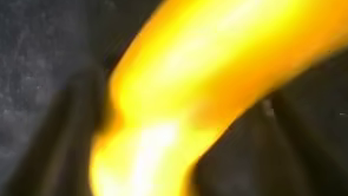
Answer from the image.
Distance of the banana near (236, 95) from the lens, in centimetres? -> 11 cm
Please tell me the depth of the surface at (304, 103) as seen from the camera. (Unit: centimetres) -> 14 cm
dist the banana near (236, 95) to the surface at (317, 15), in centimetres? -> 3 cm
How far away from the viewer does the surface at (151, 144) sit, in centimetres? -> 12 cm
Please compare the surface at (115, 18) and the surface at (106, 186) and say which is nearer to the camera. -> the surface at (115, 18)
